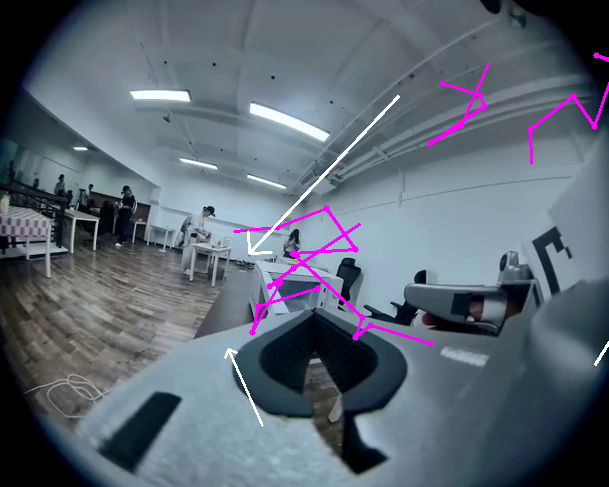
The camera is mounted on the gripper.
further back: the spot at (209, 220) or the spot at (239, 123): the spot at (209, 220)
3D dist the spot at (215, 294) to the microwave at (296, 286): 2.18m
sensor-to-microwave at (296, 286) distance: 0.89m
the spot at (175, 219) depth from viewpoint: 4.02m
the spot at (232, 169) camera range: 4.36m
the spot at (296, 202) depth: 5.64m
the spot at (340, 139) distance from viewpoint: 2.66m
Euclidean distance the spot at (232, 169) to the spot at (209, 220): 1.94m
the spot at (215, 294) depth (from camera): 2.23m
